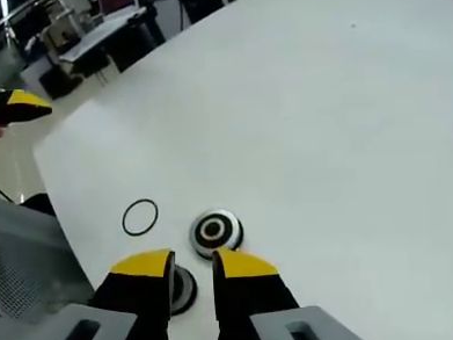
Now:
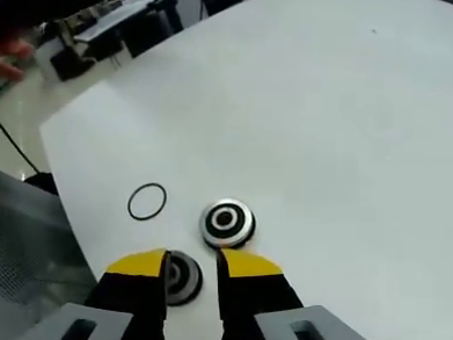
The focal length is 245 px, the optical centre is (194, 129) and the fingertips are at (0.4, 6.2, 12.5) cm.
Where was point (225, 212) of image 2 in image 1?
[213, 223]
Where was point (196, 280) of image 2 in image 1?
[190, 290]
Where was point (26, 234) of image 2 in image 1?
[28, 257]
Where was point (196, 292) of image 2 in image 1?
[191, 301]
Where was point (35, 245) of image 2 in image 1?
[38, 267]
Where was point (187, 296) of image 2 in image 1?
[182, 306]
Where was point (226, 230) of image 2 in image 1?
[215, 240]
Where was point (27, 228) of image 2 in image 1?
[28, 250]
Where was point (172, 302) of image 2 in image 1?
[168, 311]
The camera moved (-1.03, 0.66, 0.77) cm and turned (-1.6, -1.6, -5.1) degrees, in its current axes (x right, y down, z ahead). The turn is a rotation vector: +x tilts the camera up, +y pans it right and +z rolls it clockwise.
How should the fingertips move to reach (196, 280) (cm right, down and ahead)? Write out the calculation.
In image 1: (190, 290)
Lens distortion: too large to triangulate
Estimated depth ≈ 14.9 cm
Right of the camera ≈ 0.1 cm
Down from the camera ≈ 10.6 cm
Offset = (right, down, depth) - fingertips = (0.1, 10.6, 14.9) - (0.4, 6.2, 12.5) = (-0.3, 4.4, 2.4) cm
Would closing now pinch that exact spot? no
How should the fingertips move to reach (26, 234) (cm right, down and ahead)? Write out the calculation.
In image 1: (28, 257)
Lens distortion: too large to triangulate
Estimated depth ≈ 21.8 cm
Right of the camera ≈ -19.7 cm
Down from the camera ≈ 12.4 cm
Offset = (right, down, depth) - fingertips = (-19.7, 12.4, 21.8) - (0.4, 6.2, 12.5) = (-20.1, 6.2, 9.3) cm
Would closing now pinch that exact spot? no
